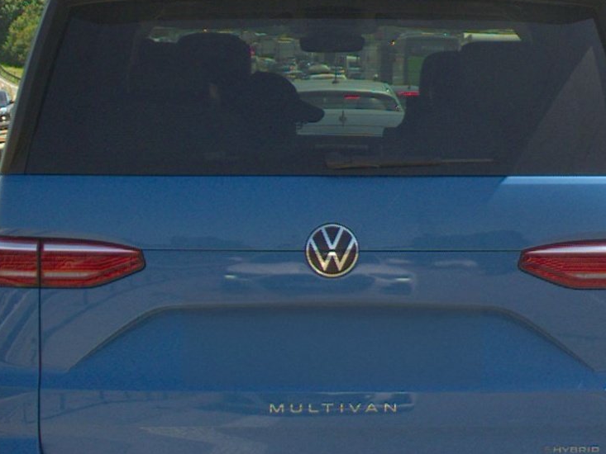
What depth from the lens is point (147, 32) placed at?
703 cm

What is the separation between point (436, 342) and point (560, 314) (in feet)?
1.02

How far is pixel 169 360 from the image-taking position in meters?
6.96

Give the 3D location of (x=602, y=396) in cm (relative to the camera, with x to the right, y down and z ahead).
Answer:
(73, 41, 690)

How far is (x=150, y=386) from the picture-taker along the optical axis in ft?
22.8

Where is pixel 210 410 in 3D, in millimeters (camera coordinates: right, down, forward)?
(-226, 445, 6930)

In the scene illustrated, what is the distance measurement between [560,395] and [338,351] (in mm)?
556

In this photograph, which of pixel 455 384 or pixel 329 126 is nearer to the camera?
pixel 455 384

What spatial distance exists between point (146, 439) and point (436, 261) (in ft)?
2.69

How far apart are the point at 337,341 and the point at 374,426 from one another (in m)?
0.29

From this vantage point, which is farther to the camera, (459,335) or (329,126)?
(329,126)

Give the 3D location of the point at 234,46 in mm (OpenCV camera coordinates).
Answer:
(-168, -440, 6933)

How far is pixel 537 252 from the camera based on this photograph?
6861 mm

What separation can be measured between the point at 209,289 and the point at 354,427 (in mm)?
483

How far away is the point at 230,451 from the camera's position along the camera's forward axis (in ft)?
22.8

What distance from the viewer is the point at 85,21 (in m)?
6.99

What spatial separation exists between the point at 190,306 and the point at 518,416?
2.76 feet

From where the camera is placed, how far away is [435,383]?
6.87 metres

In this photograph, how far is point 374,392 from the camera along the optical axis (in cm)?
687

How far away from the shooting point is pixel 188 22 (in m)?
7.09
